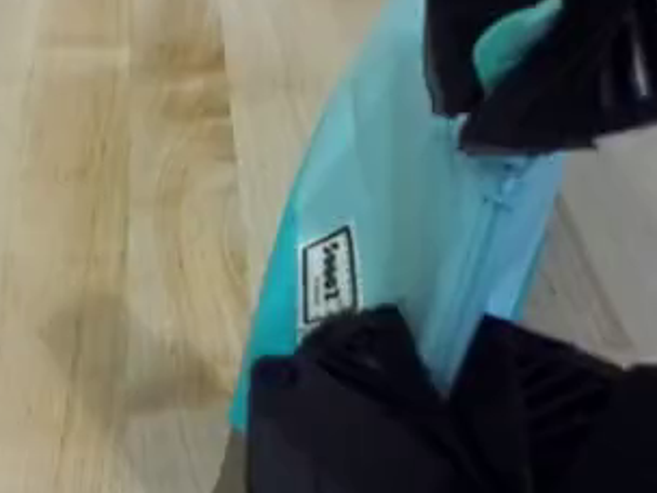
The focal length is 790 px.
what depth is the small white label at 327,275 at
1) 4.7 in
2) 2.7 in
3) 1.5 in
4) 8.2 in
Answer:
4
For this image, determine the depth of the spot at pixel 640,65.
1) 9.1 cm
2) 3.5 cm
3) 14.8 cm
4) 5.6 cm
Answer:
3
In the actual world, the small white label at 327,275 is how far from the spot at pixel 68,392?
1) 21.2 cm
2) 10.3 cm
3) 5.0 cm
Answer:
2
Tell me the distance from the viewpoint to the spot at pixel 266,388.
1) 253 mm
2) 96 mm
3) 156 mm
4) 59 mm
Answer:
3
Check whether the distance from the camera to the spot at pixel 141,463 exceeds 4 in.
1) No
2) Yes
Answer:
2
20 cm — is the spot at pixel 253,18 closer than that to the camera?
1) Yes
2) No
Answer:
2
